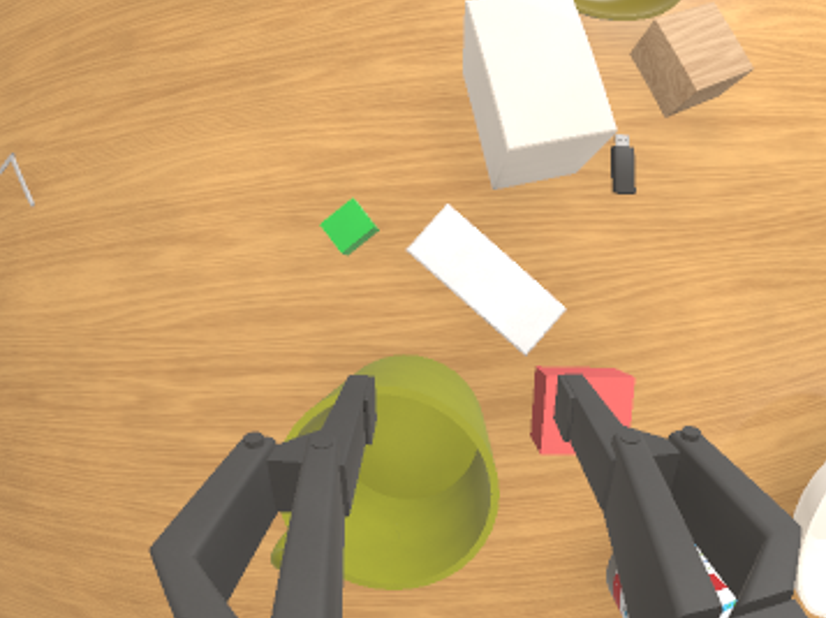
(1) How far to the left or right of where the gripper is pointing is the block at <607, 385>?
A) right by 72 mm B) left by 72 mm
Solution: A
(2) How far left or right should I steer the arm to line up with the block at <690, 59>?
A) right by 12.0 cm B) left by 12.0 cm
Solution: A
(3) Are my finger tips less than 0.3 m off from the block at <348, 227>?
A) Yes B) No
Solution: A
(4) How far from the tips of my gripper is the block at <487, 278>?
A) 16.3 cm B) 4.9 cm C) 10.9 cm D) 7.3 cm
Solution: C
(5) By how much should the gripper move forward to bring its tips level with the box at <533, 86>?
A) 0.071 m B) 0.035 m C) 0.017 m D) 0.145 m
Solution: A
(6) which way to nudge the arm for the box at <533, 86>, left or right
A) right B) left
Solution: A
